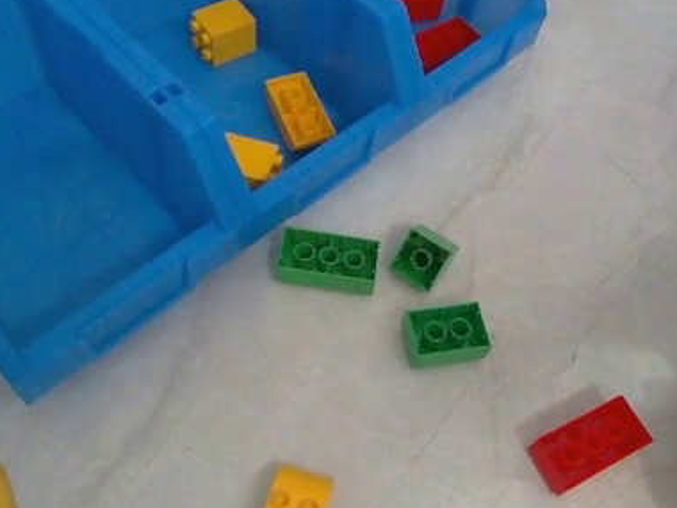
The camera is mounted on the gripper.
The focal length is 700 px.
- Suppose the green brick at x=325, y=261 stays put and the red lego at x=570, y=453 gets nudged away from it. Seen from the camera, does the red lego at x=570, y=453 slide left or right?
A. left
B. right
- B
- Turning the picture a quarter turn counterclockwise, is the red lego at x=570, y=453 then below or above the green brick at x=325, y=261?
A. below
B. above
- B
